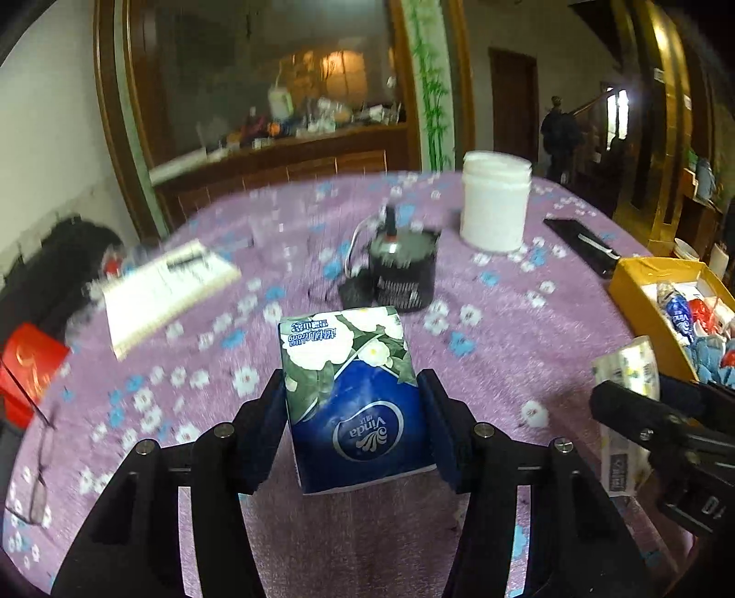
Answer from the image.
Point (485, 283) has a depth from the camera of 25 cm.
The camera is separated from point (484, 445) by 7 cm.
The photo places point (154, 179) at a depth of 100 cm.
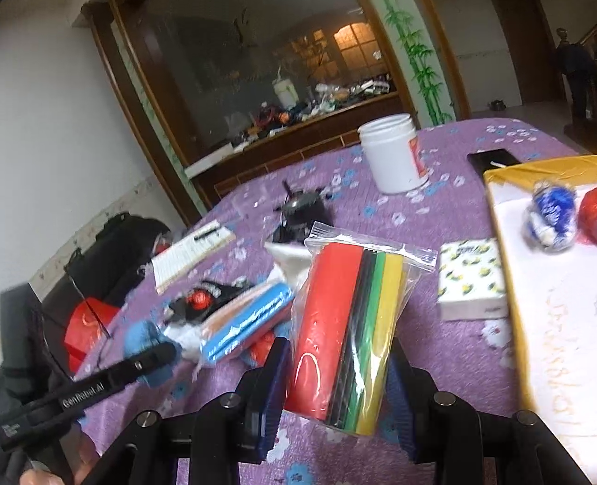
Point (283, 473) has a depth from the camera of 14 cm.
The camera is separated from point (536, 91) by 290 cm.
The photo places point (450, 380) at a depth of 15 cm.
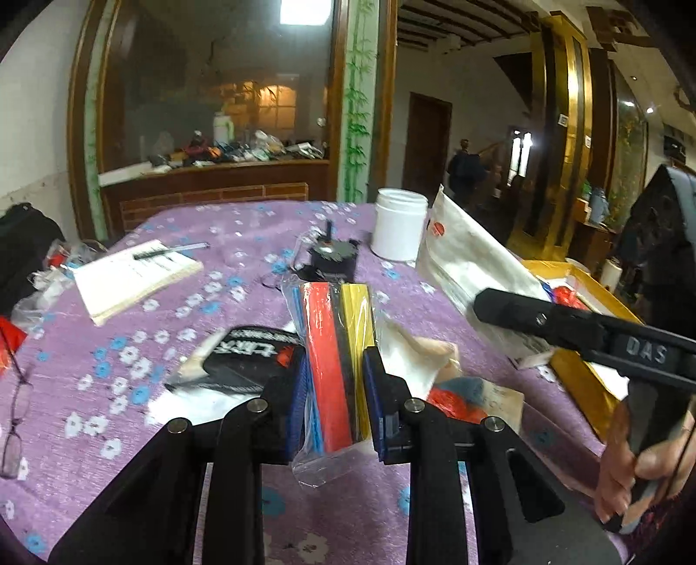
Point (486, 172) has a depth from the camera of 271 cm.
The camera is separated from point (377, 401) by 8 cm.
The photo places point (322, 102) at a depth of 111 cm.
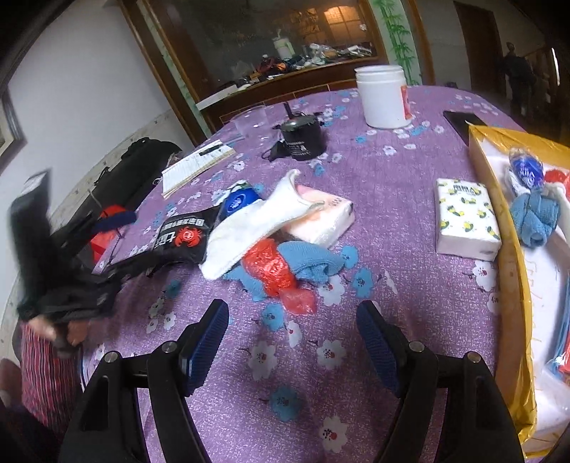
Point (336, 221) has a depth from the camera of 17 cm.
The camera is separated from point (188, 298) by 19 cm.
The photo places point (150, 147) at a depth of 116 cm.
